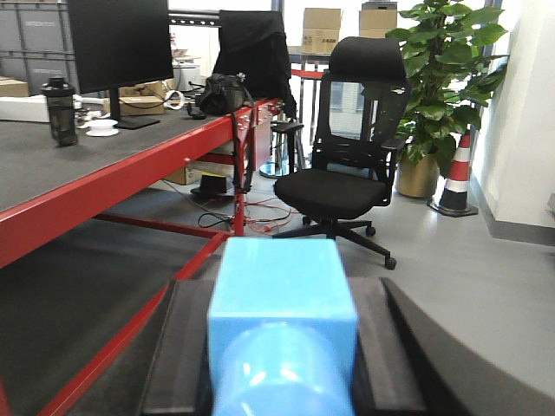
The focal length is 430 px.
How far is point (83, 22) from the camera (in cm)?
140.8
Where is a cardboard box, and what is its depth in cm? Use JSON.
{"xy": [12, 87], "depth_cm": 184.4}
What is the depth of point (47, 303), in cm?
179.0
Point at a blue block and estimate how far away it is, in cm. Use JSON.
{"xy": [282, 314], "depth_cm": 8.0}
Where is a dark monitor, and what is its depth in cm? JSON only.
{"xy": [122, 49], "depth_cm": 159.3}
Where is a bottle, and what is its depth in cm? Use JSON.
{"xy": [58, 93], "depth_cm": 127.7}
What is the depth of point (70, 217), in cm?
106.8
